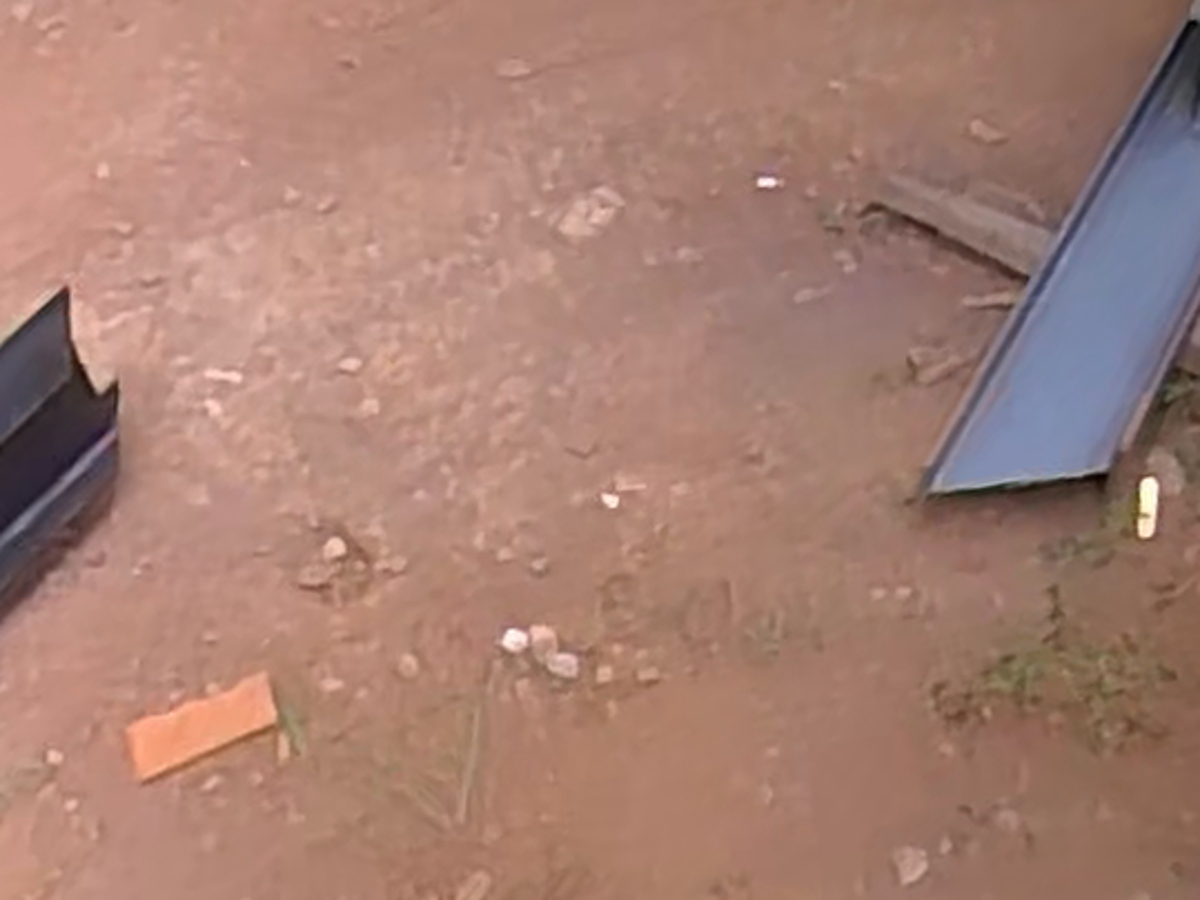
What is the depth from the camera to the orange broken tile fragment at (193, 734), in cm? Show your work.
Edge pixels: (128, 757), (274, 700)
Actual size parallel to the image plane ≈ 13.4 cm
Apparent size = sqrt((274 - 128)^2 + (757 - 700)^2) = 157 px
Focal length ≈ 1630 px
Depth = focal length * actual size / apparent size = 1630 * 13.4 / 157 = 139.1 cm
